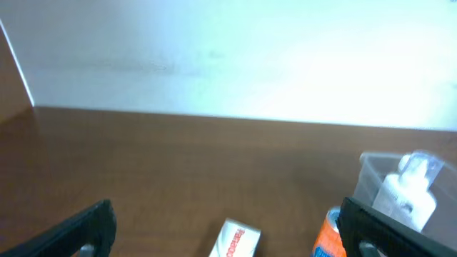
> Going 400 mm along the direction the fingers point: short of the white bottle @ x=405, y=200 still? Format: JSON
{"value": false}
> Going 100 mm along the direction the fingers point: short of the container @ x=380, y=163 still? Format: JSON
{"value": true}
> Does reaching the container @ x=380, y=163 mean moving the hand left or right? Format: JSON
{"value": "right"}
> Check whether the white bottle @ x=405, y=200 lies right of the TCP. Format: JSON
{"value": true}
